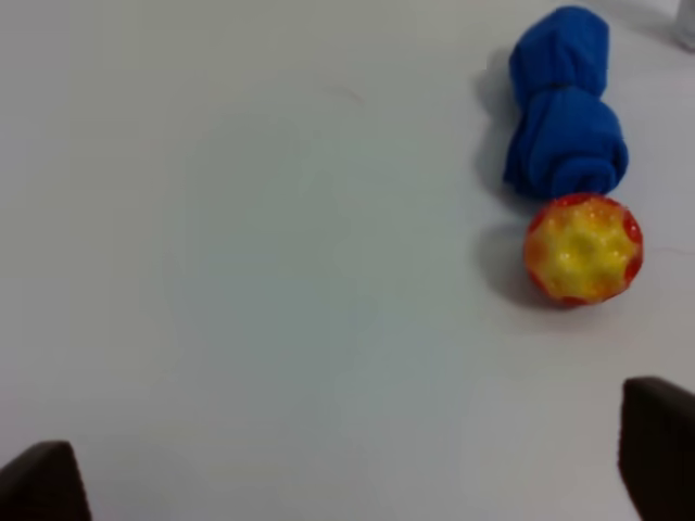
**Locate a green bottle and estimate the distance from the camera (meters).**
I don't see a green bottle.

**The spot at pixel 428,206 further away than the spot at pixel 265,486?**
yes

**Locate the ball with one point.**
583,249

